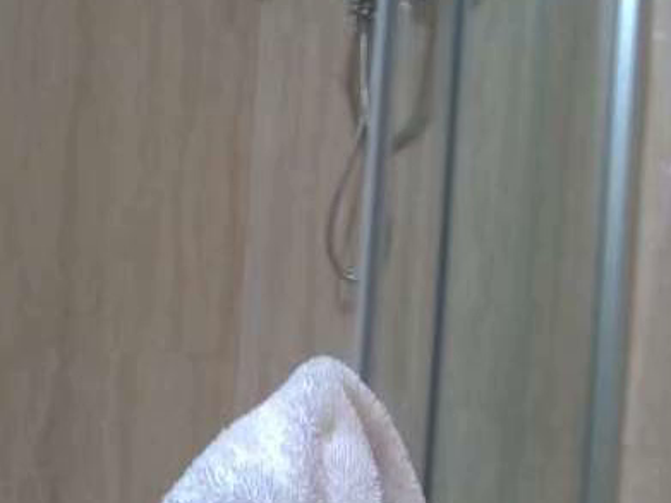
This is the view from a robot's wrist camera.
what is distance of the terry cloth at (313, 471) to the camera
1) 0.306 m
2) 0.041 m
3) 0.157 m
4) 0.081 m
3) 0.157 m
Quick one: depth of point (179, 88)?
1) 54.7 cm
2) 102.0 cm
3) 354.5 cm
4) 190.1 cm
2) 102.0 cm
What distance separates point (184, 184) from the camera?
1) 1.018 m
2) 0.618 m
1) 1.018 m
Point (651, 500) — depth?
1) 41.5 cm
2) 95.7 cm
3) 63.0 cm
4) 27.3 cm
3) 63.0 cm
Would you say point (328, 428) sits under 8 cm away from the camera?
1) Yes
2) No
2) No
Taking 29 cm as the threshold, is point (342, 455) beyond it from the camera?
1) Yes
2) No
2) No
